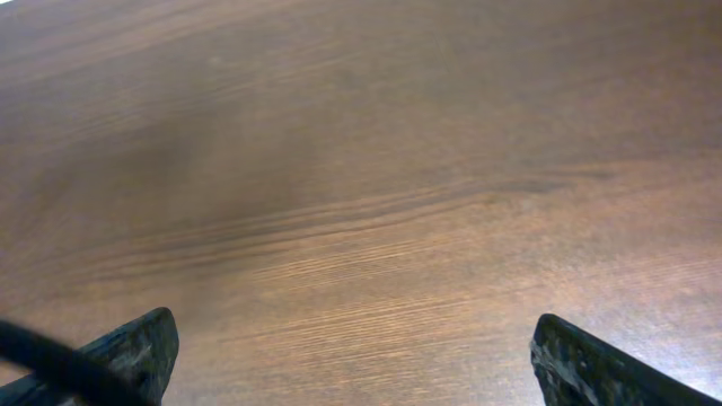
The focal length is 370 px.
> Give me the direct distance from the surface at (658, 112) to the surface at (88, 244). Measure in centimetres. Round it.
Roughly 54 cm
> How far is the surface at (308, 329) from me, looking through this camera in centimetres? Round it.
Roughly 31 cm
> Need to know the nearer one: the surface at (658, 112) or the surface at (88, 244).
The surface at (658, 112)
